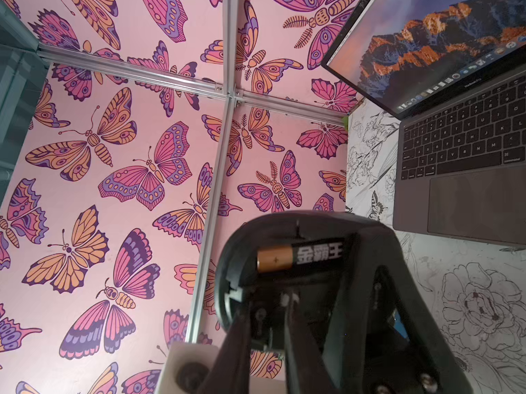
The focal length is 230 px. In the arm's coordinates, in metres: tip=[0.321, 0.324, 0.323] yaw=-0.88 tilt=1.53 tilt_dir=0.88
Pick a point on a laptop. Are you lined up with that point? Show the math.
Laptop: pixel (478, 59)
Going straight down, the gripper lands at: (277, 317)
Offset right in the picture ~ 0.088 m
Offset up in the picture ~ 0.298 m
Picture right, in the arm's axes = (cos(yaw), sin(yaw)) = (cos(-0.88), sin(-0.88)) = (0.637, -0.771)
Picture up, in the arm's axes = (-sin(yaw), cos(yaw)) = (0.771, 0.637)
Move = offset right * picture right + offset up * picture up = 0.088 * (0.637, -0.771) + 0.298 * (0.771, 0.637) = (0.286, 0.122) m
Target = tip + move = (0.321, 0.324) + (0.286, 0.122) = (0.607, 0.446) m
Distance to move = sqrt(0.286**2 + 0.122**2) = 0.311 m
Lined up (within 0.02 m)? 0.311 >= 0.02, so no
